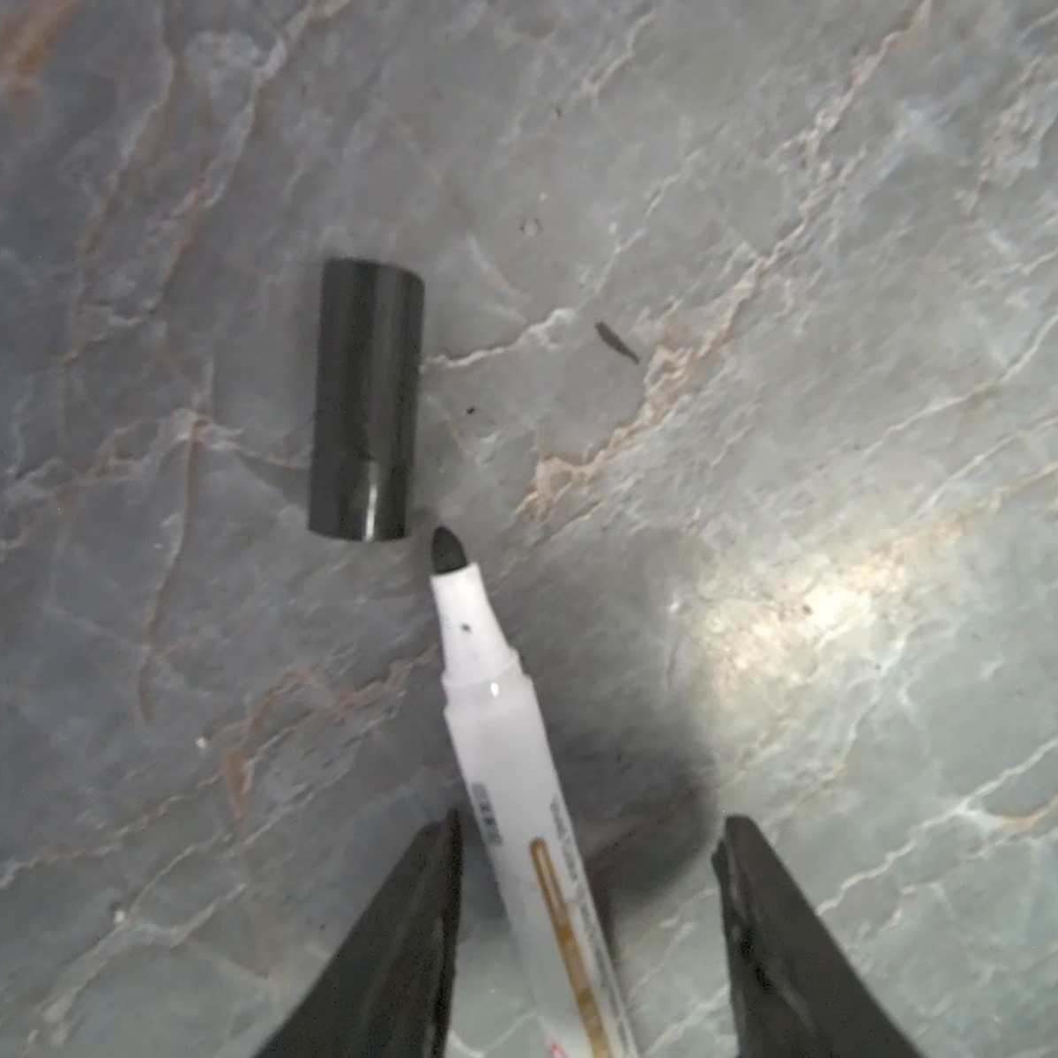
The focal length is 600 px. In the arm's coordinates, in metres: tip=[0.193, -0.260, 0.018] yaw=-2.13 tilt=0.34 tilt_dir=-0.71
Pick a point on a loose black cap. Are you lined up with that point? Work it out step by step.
Loose black cap: at (368, 398)
Where the gripper would land: (571, 865)
Gap right in the image ~ -0.027 m
Gap up in the image ~ 0.068 m
Image right, in the arm's axes = (cos(yaw), sin(yaw)) = (cos(-2.13), sin(-2.13)) = (-0.531, -0.848)
Image up, in the arm's axes = (-sin(yaw), cos(yaw)) = (0.848, -0.531)
Move = gap right * image right + gap up * image up = -0.027 * (-0.531, -0.848) + 0.068 * (0.848, -0.531) = (0.072, -0.013) m
Target = tip + move = (0.193, -0.260) + (0.072, -0.013) = (0.265, -0.273) m
Length of the move = sqrt(0.072**2 + (-0.013)**2) = 0.073 m
Lined up (within 0.02 m)? 0.073 >= 0.02, so no
